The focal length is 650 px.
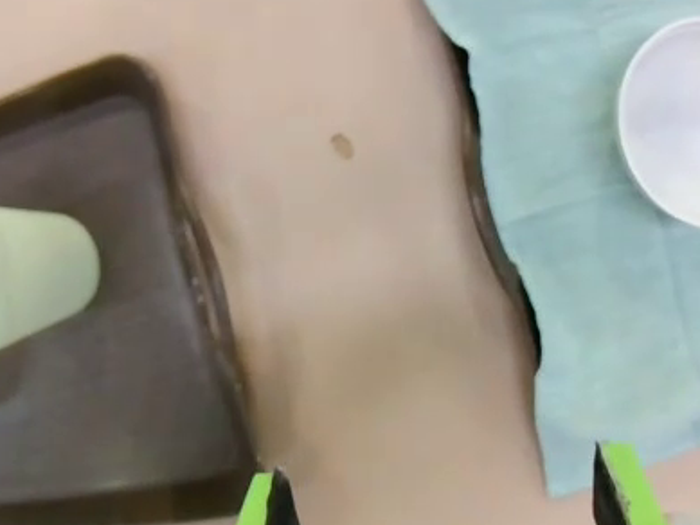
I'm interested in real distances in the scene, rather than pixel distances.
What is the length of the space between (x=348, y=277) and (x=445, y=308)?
0.06m

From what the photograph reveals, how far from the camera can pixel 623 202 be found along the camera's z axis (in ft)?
1.12

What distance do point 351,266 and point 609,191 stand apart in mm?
154

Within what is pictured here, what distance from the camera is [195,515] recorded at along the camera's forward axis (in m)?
0.39

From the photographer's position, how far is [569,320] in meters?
0.36

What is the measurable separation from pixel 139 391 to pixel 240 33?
0.22m

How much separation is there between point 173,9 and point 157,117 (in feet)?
0.22

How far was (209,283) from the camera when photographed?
0.38m

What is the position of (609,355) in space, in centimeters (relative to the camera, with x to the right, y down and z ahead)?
(15.0, 5.5, 35.7)

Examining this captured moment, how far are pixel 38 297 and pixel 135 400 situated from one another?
4.23 inches

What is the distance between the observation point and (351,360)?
1.270 ft

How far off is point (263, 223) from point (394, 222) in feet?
0.25

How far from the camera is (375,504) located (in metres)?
0.40

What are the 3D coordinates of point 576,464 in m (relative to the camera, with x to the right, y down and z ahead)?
(0.138, 0.126, 0.373)

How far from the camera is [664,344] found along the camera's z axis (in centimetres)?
34.8

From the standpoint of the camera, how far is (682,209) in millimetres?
324

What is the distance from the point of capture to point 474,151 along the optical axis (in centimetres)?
35.4

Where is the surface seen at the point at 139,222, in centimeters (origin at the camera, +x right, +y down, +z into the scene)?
(-12.5, -2.3, 37.2)
